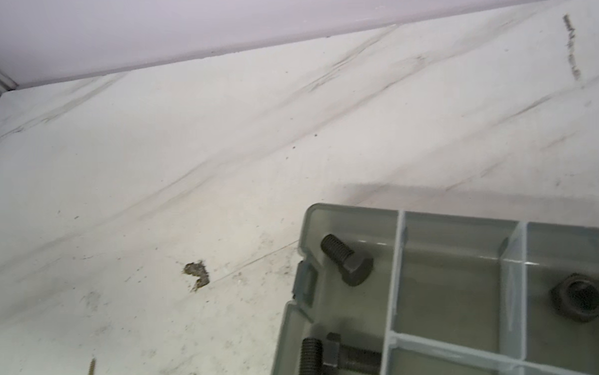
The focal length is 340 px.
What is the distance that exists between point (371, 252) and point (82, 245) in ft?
1.04

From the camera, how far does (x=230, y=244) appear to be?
1.018ft

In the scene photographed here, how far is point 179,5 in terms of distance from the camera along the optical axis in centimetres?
44.4

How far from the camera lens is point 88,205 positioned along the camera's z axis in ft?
1.28

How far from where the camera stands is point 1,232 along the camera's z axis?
41.8 centimetres

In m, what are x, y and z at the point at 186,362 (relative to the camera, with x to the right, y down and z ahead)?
(-0.094, 0.137, 0.268)

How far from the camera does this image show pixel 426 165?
292 millimetres

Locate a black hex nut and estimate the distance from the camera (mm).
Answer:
[580, 297], 208 mm

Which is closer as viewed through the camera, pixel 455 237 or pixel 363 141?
pixel 455 237

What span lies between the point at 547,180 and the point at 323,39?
25.9cm

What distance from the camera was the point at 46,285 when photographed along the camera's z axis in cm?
35.3

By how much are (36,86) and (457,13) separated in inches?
25.53

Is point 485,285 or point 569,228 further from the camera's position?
point 485,285

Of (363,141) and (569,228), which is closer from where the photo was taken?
(569,228)

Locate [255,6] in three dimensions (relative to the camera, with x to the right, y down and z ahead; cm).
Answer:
(-5.5, -20.7, 42.8)

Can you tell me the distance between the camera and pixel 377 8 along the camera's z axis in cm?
40.2

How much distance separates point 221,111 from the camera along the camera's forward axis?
0.40 m

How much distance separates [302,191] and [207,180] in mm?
109
